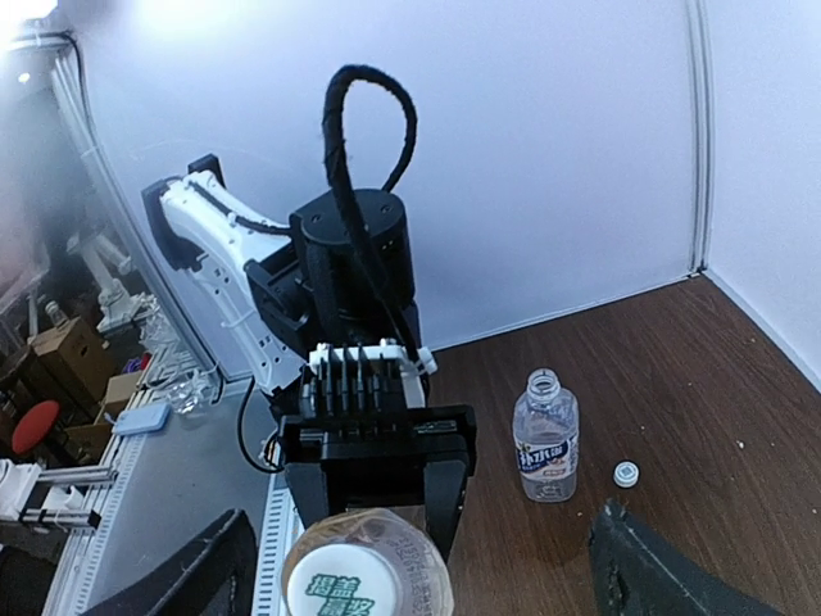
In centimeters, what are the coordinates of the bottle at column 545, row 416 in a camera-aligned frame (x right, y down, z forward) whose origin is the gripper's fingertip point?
(12.1, 5.1, 30.0)

